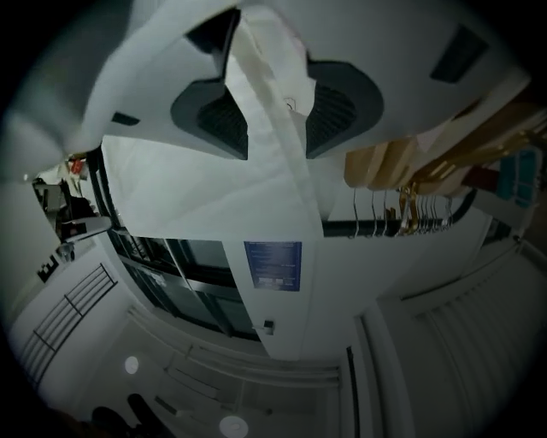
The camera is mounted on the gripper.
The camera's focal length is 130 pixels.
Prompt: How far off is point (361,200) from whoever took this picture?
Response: 0.502 metres

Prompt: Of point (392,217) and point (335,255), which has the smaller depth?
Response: Point (392,217)

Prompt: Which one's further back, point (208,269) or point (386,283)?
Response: Point (208,269)

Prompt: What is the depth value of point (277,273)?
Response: 0.726 metres

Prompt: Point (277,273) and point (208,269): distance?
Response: 1.161 metres

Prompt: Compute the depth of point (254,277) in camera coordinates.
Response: 0.774 metres

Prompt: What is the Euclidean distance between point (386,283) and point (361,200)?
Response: 0.687 metres

